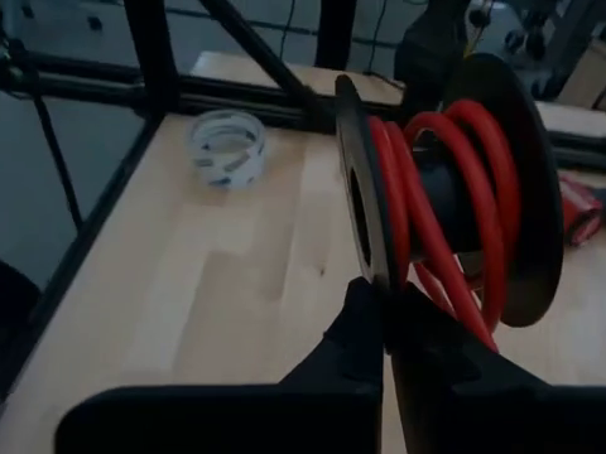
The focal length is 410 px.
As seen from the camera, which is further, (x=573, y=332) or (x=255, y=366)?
(x=573, y=332)

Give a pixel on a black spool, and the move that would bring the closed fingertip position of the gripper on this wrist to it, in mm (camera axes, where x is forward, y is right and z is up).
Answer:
[532, 189], offset (-23, 28, 27)

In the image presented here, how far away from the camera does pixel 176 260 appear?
447 mm

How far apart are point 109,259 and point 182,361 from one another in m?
0.142

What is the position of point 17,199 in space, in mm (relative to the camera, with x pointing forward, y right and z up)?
(1493, -964, 92)

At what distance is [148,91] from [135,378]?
0.385 m

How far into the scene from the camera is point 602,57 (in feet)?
6.059

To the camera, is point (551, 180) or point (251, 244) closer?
point (551, 180)

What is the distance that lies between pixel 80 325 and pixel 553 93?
2558 mm

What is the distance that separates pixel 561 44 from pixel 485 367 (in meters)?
2.643

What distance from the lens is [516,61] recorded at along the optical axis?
2.435 m

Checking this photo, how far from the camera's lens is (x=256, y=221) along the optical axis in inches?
19.22

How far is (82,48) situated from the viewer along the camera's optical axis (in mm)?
2147

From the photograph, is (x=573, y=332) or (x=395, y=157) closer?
(x=395, y=157)

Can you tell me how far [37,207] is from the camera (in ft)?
4.834

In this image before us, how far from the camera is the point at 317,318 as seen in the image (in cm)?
41.0

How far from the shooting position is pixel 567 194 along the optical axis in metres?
0.464

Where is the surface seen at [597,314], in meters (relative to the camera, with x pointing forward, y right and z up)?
(0.428, 0.332, -0.099)
